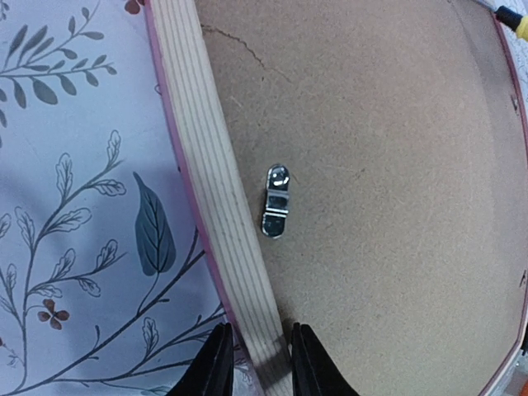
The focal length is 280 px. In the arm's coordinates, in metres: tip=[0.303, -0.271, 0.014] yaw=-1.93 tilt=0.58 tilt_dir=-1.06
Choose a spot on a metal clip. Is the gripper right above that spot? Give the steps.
Metal clip: pixel (277, 197)
Spot straight below the gripper: (262, 336)
Offset right in the picture ≈ 0.003 m
Offset up in the picture ≈ 0.050 m
Picture right, in the arm's axes = (cos(yaw), sin(yaw)) = (cos(-1.93), sin(-1.93)) = (-0.352, -0.936)
Picture up, in the arm's axes = (-sin(yaw), cos(yaw)) = (0.936, -0.352)
Move = offset right × picture right + offset up × picture up = 0.003 × (-0.352, -0.936) + 0.050 × (0.936, -0.352) = (0.046, -0.020) m
Target = tip + move = (0.303, -0.271) + (0.046, -0.020) = (0.349, -0.291) m
Length of the move = √(0.046² + (-0.020)²) = 0.050 m
Lined up (within 0.02 m)? 0.050 ≥ 0.02, so no
